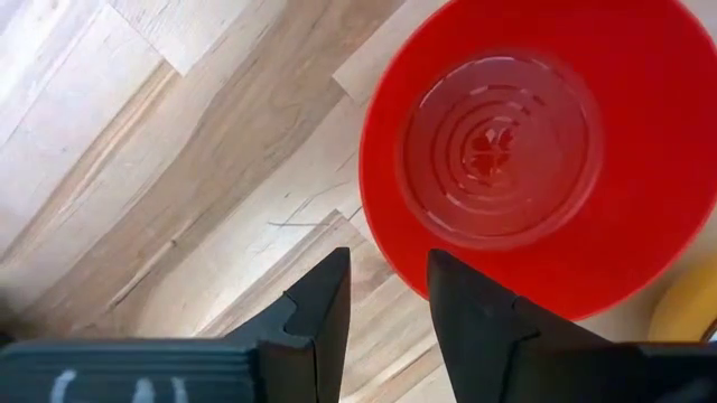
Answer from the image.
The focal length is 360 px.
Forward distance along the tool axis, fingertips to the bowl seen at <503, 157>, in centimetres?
7.7

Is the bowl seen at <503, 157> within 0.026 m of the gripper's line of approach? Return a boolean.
False

